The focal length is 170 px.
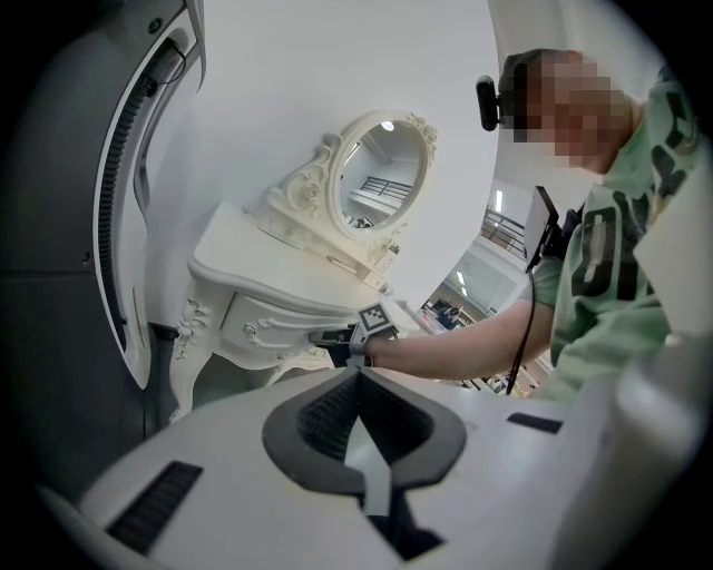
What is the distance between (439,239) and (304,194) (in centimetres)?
120.8

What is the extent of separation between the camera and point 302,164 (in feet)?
1.72

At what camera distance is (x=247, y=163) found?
0.42 metres

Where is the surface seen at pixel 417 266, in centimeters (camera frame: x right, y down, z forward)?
(51.9, -15.5, 138.7)

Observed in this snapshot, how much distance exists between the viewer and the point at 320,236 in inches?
23.10

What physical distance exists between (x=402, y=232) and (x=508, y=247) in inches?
157.22

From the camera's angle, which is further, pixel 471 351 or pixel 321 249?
pixel 321 249

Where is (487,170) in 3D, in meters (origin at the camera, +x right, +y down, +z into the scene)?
(1.261, -1.101, 1.189)

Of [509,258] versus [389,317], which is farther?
[509,258]

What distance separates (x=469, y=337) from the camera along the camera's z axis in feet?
0.88

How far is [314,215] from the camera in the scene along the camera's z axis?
0.64 meters

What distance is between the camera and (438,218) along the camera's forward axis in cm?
114.1

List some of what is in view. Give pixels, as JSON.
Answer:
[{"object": "oval mirror", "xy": [384, 178]}]

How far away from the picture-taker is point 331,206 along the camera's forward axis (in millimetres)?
649

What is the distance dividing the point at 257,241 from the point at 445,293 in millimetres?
6232

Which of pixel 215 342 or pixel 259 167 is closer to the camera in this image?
pixel 215 342

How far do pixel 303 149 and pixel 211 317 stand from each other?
60.2 centimetres

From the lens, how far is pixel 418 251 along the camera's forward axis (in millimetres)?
1243
